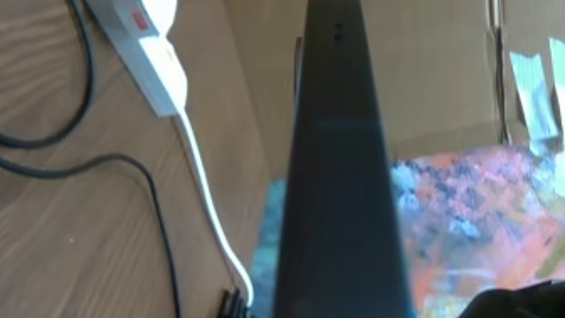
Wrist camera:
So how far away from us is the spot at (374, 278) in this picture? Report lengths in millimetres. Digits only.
62
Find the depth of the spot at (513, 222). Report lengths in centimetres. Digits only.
107
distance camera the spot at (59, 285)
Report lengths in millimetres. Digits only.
357
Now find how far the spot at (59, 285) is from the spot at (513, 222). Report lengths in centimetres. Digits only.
94
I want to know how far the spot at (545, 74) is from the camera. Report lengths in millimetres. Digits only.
925
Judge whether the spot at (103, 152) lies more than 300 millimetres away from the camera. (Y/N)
Y
